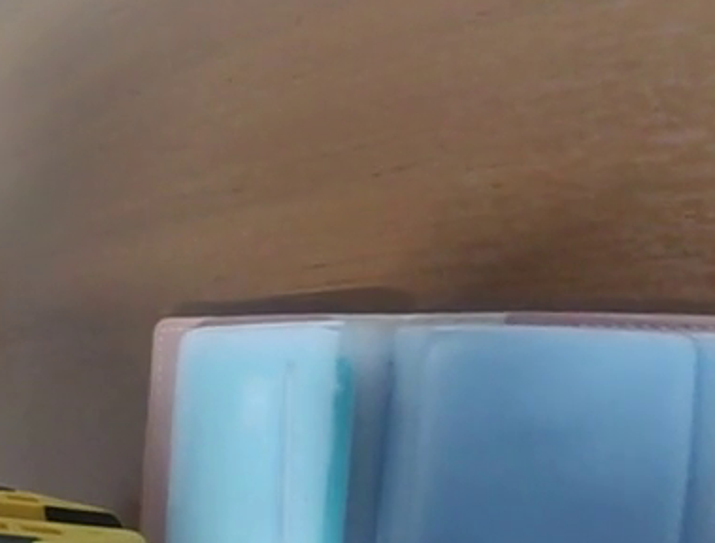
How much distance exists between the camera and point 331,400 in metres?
0.163

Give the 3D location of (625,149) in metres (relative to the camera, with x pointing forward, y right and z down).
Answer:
(0.145, 0.051, -0.025)

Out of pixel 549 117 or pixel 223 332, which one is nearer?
pixel 549 117

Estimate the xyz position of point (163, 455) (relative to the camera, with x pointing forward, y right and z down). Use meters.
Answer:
(0.199, -0.051, 0.047)

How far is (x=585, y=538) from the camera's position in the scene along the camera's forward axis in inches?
5.08

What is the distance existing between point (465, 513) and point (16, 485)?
0.181m

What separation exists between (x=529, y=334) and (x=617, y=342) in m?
0.018

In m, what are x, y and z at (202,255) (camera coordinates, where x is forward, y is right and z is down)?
(0.213, -0.042, -0.005)

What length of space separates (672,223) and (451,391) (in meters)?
0.053

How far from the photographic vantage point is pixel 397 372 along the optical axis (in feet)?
0.531

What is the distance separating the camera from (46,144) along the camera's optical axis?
288 mm

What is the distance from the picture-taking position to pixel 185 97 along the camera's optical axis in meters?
0.234

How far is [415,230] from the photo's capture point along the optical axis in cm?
17.2

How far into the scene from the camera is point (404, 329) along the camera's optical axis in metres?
0.163

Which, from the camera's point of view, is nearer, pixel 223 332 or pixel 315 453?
pixel 315 453

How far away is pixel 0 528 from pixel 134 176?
0.402 ft

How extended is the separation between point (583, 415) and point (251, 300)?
0.307ft

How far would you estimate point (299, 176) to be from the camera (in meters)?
0.197

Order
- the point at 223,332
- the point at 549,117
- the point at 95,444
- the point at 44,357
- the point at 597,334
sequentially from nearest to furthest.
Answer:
1. the point at 597,334
2. the point at 549,117
3. the point at 223,332
4. the point at 95,444
5. the point at 44,357

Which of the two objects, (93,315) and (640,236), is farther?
(93,315)

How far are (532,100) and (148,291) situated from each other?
124 mm

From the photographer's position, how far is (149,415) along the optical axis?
208 millimetres

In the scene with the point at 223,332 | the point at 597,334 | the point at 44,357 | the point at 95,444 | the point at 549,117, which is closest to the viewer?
the point at 597,334
